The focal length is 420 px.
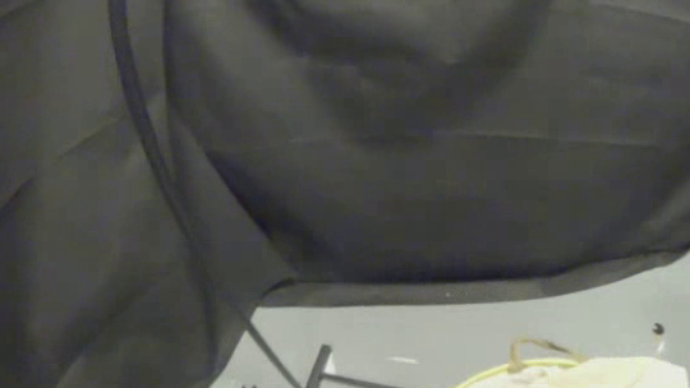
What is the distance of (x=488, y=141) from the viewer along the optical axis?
894 millimetres

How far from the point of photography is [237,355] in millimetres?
1157

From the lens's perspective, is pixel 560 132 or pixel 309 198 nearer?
pixel 560 132

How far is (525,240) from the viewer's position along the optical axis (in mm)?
1063

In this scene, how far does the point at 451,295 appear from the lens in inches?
45.06

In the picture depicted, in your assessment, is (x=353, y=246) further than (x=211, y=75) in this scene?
Yes

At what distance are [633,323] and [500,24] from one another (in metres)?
1.059

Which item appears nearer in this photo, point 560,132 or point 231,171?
point 560,132

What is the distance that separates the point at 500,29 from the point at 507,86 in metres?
0.146

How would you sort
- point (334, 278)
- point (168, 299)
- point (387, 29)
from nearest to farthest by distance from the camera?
point (387, 29) < point (168, 299) < point (334, 278)

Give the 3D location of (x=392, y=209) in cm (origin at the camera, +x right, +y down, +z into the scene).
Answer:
(12.3, 4.7, 105.1)

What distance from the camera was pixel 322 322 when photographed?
3.861 ft

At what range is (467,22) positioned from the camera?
0.755 m

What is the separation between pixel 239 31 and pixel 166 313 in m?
0.782

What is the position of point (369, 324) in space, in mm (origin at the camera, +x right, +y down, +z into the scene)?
(57, 429, 1140)

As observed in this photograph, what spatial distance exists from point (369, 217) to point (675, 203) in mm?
921

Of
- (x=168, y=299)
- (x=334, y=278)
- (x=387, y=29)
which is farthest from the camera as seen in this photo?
(x=334, y=278)

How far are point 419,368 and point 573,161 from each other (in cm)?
75.2

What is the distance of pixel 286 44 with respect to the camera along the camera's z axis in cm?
83.8

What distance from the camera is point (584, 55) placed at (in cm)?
74.3

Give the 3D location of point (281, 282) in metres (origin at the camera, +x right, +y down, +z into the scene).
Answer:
(-0.211, 0.306, 1.260)

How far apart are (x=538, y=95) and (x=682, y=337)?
0.994 metres

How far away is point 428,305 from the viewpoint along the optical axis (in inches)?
45.51
